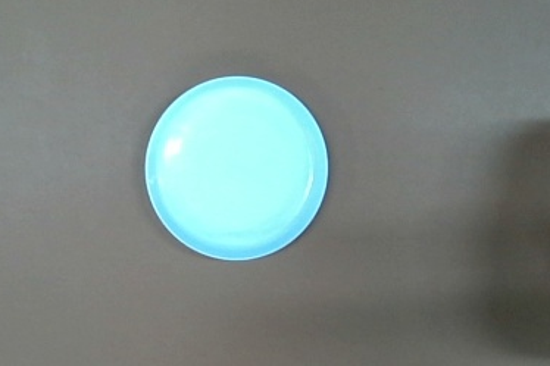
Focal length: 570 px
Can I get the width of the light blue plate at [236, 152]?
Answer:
18.5 cm
